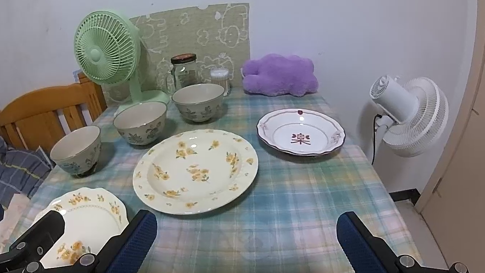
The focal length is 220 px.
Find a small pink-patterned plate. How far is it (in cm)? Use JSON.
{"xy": [304, 132], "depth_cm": 45.9}
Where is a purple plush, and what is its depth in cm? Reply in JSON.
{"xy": [272, 75], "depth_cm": 61.1}
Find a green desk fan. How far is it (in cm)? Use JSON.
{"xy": [107, 42], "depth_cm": 40.2}
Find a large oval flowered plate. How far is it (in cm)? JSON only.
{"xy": [196, 172], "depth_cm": 37.0}
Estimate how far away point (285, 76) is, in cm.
60.6
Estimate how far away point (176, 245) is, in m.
0.261
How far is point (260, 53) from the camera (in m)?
0.654
